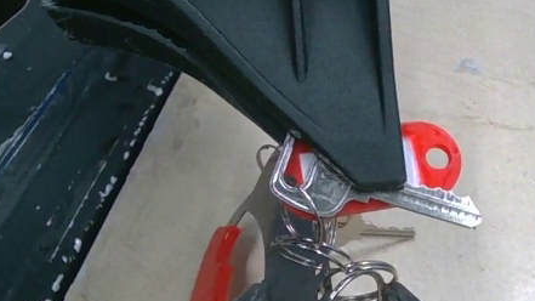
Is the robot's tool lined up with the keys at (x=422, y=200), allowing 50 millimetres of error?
Yes.
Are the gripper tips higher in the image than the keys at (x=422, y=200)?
No.
